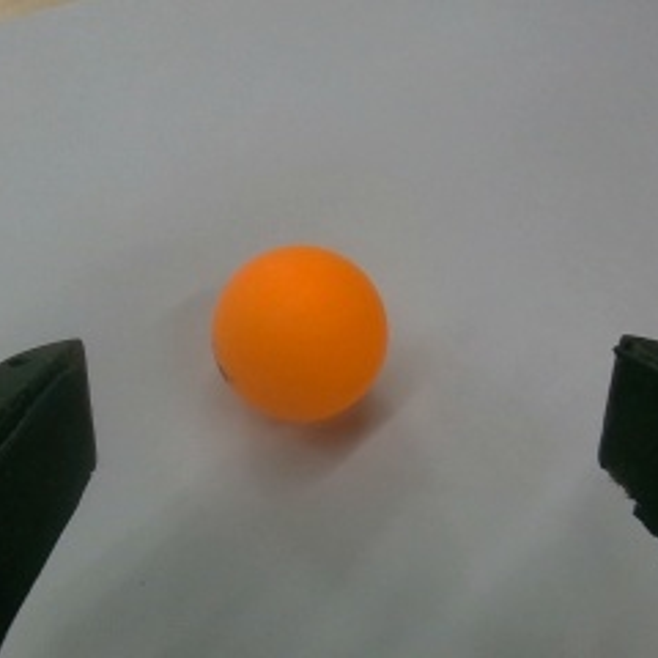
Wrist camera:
Prompt: More than 0.74 inches wide: is that true of the orange ball?
Response: yes

